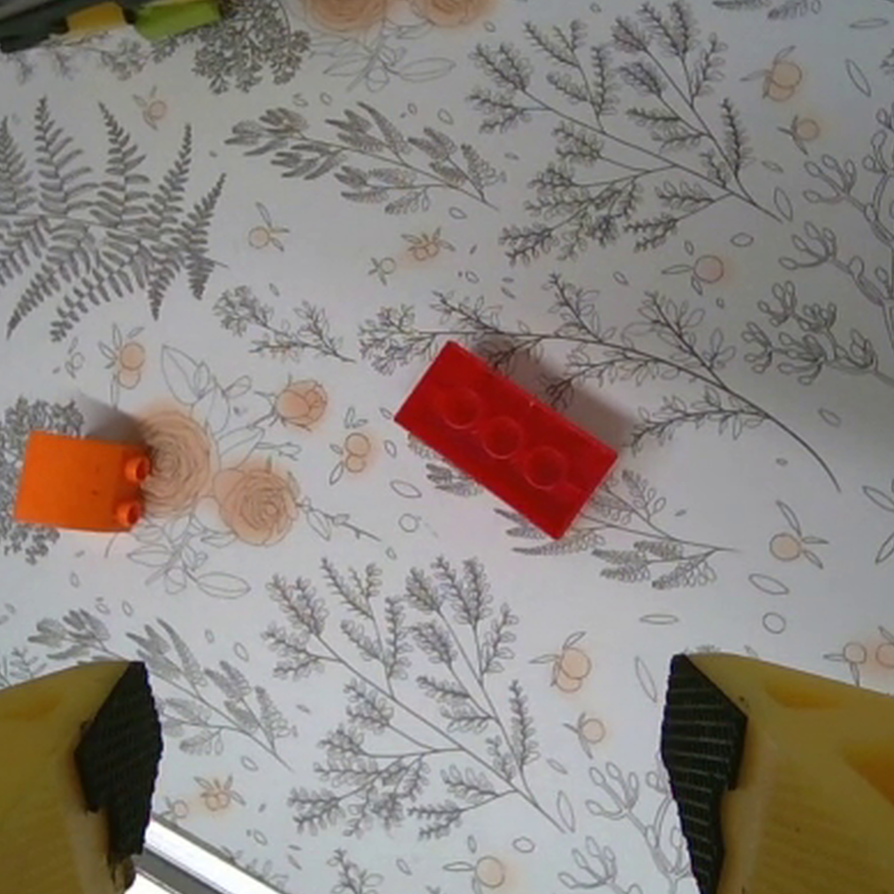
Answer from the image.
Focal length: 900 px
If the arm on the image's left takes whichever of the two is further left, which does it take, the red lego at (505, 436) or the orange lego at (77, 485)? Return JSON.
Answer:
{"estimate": "the orange lego"}
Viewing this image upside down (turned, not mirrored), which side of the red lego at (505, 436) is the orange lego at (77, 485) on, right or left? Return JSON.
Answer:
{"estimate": "right"}
